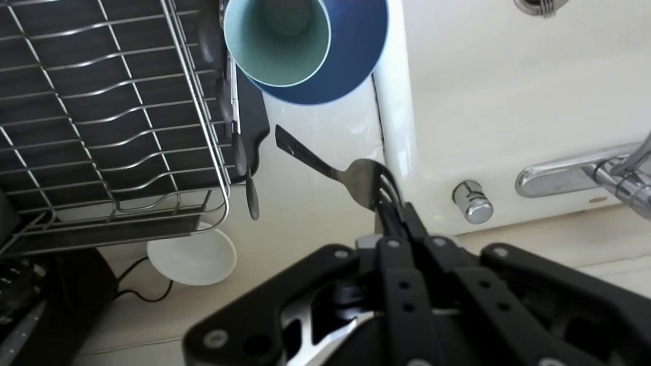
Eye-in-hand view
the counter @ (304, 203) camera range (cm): 57.7
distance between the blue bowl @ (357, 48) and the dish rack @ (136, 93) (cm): 26.0
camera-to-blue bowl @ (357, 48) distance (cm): 43.3
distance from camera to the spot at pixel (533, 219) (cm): 59.9
